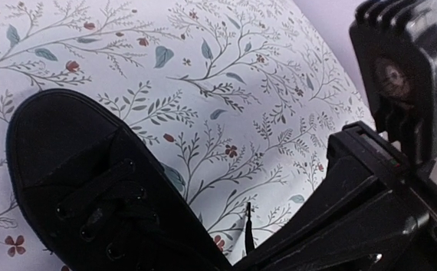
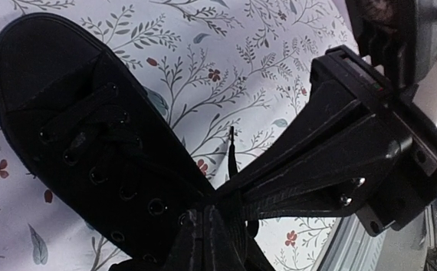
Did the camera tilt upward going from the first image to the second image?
no
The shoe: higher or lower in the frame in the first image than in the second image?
lower
